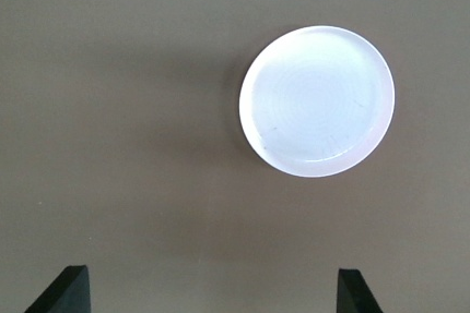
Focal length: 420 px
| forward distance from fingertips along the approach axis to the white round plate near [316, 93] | 0.351m |
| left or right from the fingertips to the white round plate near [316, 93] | Right |
